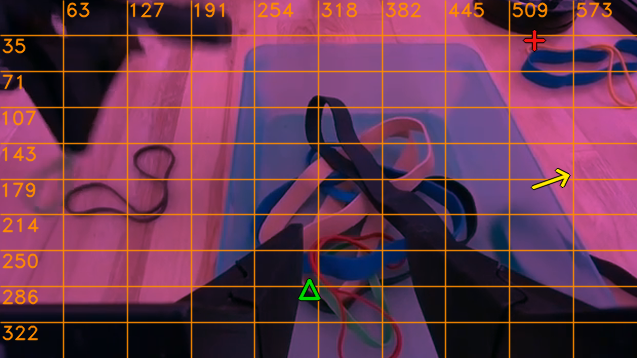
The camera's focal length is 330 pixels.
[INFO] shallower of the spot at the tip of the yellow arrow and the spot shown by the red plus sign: the spot at the tip of the yellow arrow
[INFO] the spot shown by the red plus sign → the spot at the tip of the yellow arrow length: 211mm
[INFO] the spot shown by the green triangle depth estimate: 199mm
